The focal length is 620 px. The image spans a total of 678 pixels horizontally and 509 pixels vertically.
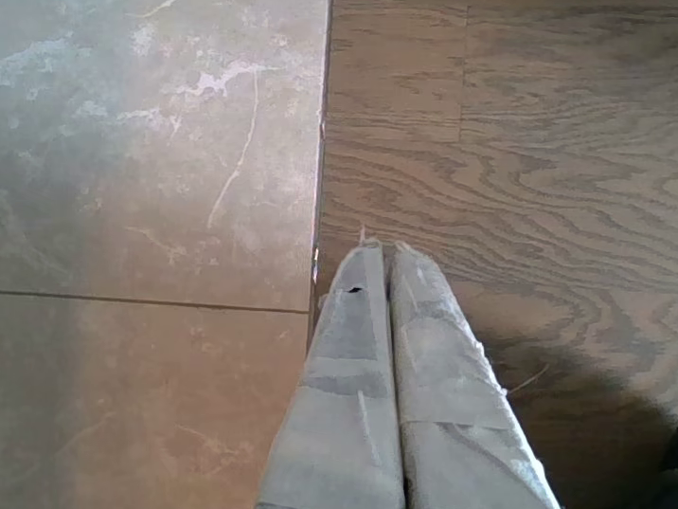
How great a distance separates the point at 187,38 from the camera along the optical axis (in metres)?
0.59

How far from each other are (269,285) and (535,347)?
263 millimetres

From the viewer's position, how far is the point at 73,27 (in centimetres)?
59.5

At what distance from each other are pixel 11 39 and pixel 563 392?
633mm

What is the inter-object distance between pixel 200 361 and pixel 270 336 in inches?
2.85

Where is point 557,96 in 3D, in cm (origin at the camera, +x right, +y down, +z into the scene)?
(20.6, -14.8, 58.9)

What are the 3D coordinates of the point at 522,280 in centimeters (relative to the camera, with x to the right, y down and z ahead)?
(17.6, 2.5, 58.9)

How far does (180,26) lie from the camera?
0.59m

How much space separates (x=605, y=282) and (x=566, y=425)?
0.467 feet

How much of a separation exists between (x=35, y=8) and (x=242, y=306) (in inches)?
13.77

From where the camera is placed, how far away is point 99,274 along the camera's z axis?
1.925 ft

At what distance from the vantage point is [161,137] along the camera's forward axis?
59.1 centimetres

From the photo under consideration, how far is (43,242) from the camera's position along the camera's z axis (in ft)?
1.93

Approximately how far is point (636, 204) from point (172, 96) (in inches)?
17.87

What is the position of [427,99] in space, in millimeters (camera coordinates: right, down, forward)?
(84, -146, 592)

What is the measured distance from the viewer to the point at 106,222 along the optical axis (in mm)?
588

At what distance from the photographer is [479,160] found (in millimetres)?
590

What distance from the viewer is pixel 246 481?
58.1cm
